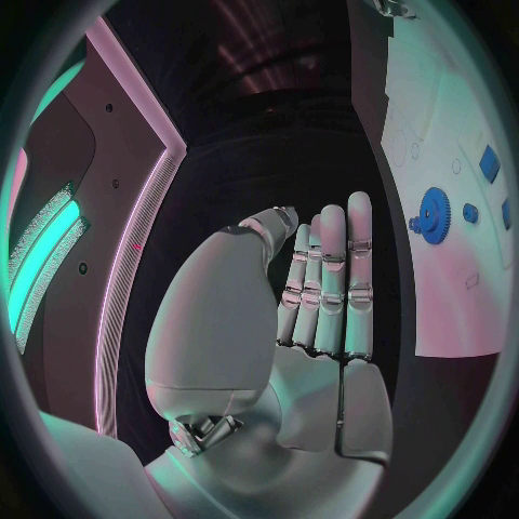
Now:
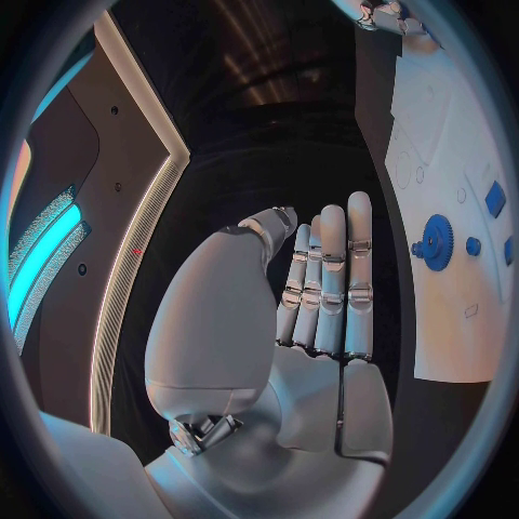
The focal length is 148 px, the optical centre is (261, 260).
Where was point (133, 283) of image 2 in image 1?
[134, 279]
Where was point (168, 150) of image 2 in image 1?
[164, 144]
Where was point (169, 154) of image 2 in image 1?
[165, 147]
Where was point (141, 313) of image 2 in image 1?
[142, 307]
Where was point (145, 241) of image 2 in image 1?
[144, 236]
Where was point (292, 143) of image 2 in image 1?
[289, 130]
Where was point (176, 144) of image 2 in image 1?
[172, 137]
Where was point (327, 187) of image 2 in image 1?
[325, 173]
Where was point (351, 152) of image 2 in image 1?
[349, 138]
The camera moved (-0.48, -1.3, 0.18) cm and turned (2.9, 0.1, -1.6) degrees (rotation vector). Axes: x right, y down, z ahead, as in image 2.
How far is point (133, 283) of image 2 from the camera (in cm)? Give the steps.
Same point in image 1: (134, 279)
Lens distortion: too large to triangulate
Depth by eye ≈ 114.0 cm
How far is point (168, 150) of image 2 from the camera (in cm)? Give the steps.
Same point in image 1: (164, 144)
Lens distortion: too large to triangulate
Depth by eye ≈ 135.0 cm
